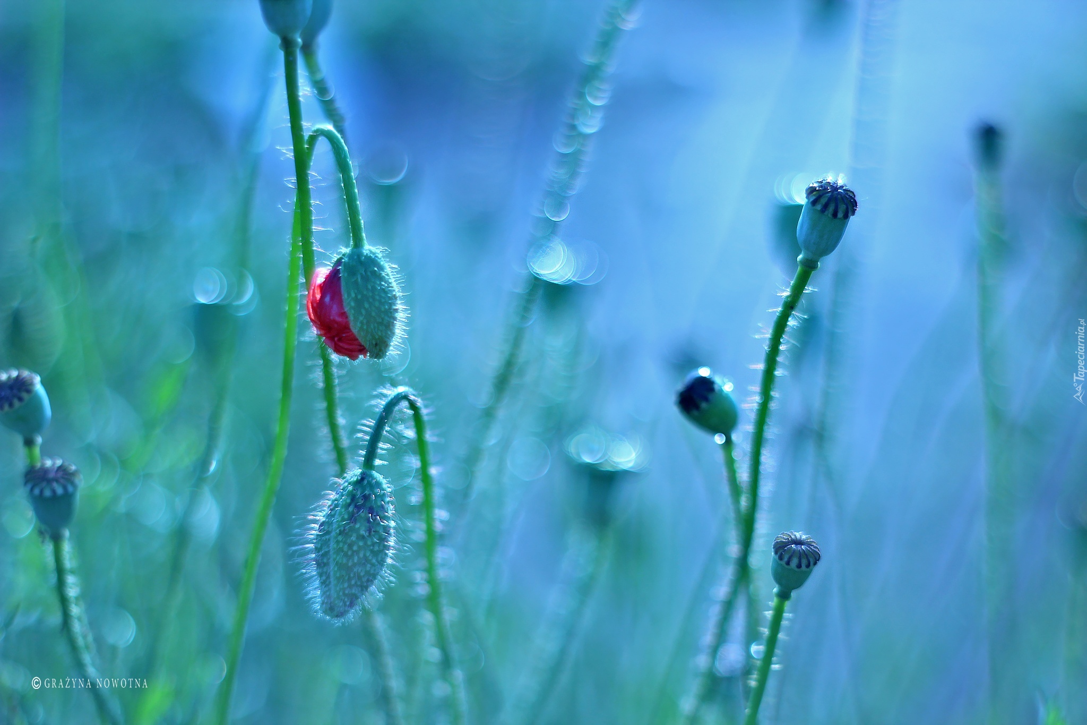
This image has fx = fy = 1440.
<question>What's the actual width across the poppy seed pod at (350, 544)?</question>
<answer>Roughly 13 mm.</answer>
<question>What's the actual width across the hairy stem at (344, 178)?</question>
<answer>Roughly 2 mm.</answer>
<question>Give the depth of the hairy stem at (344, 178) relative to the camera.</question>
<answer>Roughly 199 mm.</answer>
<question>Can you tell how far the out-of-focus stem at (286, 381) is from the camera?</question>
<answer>Roughly 212 mm.</answer>
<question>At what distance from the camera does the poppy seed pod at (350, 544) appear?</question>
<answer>Roughly 205 mm.</answer>
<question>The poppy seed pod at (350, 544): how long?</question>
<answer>Roughly 22 mm.</answer>
